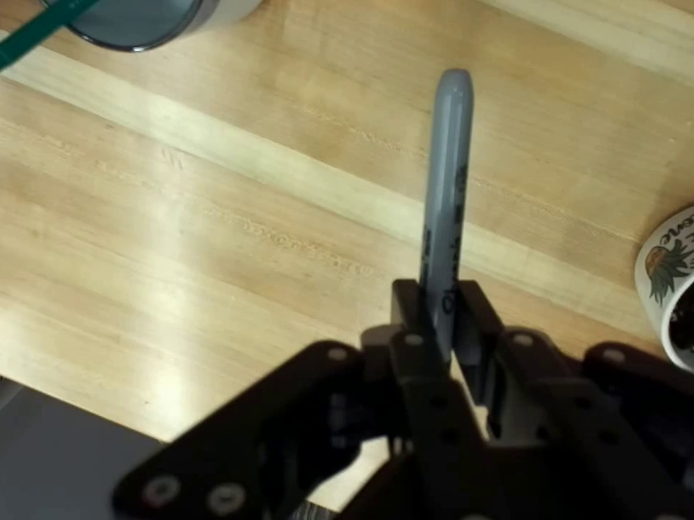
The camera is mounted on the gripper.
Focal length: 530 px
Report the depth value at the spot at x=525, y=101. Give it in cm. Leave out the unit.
26.6

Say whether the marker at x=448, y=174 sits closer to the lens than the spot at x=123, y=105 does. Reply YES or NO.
YES

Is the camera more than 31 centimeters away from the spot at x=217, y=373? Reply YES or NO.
YES

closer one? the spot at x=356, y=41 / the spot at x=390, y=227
spot at x=356, y=41

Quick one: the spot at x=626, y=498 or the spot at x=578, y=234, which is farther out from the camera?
spot at x=578, y=234

